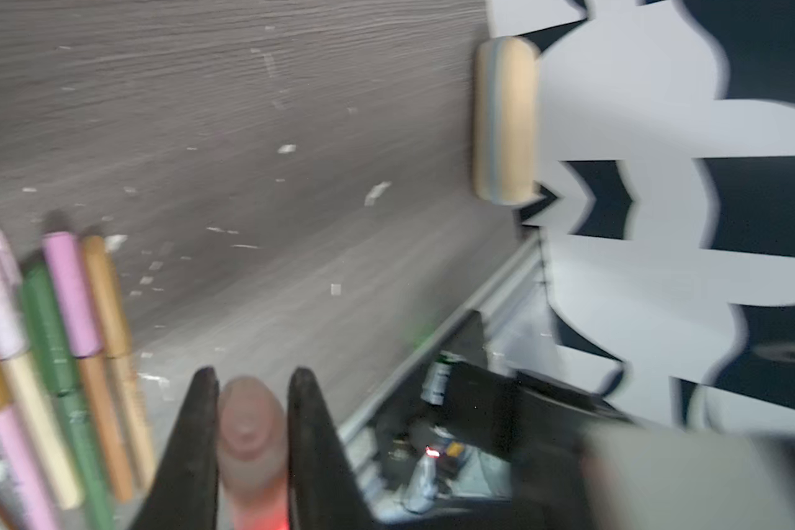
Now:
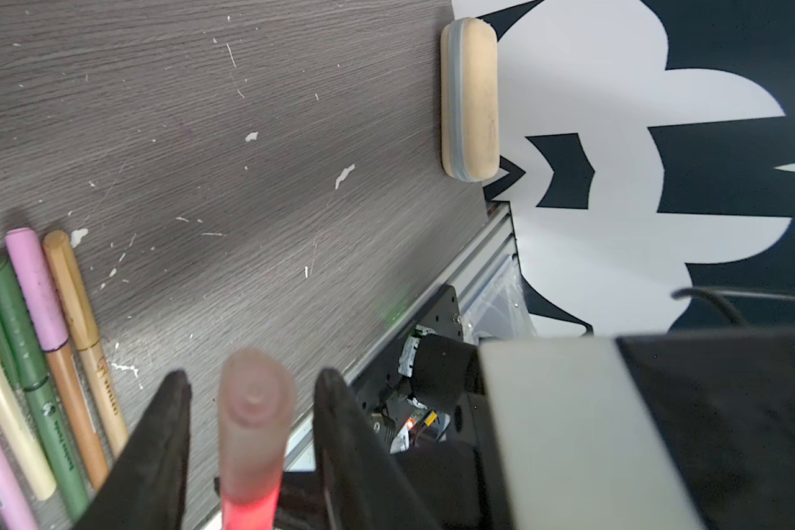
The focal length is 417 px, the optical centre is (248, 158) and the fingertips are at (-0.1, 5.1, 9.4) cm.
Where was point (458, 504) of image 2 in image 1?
out of view
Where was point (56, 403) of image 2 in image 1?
[85, 410]
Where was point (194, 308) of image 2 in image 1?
[223, 321]
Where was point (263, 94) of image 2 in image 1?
[299, 106]
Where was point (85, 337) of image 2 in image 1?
[117, 345]
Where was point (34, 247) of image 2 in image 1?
[72, 251]
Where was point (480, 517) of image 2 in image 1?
out of view
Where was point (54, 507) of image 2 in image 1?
[77, 516]
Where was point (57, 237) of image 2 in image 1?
[95, 242]
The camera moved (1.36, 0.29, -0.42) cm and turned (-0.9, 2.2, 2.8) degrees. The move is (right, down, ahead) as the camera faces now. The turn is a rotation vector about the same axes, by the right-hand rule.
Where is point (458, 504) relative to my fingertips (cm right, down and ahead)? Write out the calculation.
Match in image 1: out of view, so can't triangulate
Estimated depth ≈ 11.0 cm
Right of the camera ≈ 5.5 cm
Down from the camera ≈ 8.6 cm
Offset = (right, down, depth) − fingertips = (5.5, 8.6, 11.0) − (-0.1, 5.1, 9.4) = (5.6, 3.5, 1.6) cm
Between the fingers? no
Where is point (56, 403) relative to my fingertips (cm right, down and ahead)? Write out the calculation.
Match in image 1: (85, 410)
Lens distortion: small
With the camera's turn undone = (85, 410) rotated by (0.9, -2.2, -2.8) degrees = (80, 413)
Shift in x = 80 − 56 = 24 px
Pixels from centre = 80 − 248 = -168 px
Depth = (focal length × move right − pixels from centre × move ahead) ÷ shift = (417 × 1.36 − (-168) × (-0.42)) ÷ 24 = (567.12 − 70.56) ÷ 24 = 496.56 ÷ 24 = 20.7 cm
Right of the camera ≈ -9.6 cm
Down from the camera ≈ 11.4 cm
Offset = (right, down, depth) − fingertips = (-9.6, 11.4, 20.7) − (-0.1, 5.1, 9.4) = (-9.5, 6.3, 11.3) cm
Between the fingers? no
